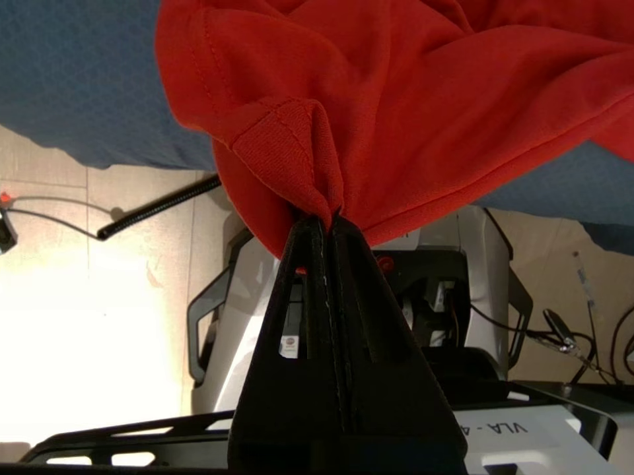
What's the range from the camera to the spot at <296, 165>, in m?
0.130 m

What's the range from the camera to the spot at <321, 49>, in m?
0.162 m

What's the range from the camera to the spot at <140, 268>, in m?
0.774 m

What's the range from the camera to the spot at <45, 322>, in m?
0.779 m

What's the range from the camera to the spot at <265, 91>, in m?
0.154 m

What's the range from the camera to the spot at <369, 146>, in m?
0.165 m

